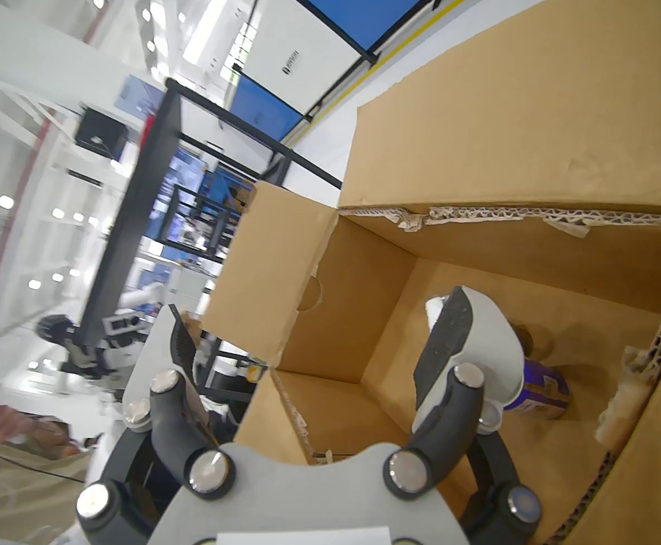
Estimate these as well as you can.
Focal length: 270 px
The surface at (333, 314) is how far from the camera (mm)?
374
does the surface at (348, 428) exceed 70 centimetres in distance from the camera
nope
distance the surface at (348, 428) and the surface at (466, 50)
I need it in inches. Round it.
14
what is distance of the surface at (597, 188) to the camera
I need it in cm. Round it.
11
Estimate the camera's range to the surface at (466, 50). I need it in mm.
182
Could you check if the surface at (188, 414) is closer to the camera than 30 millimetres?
nope
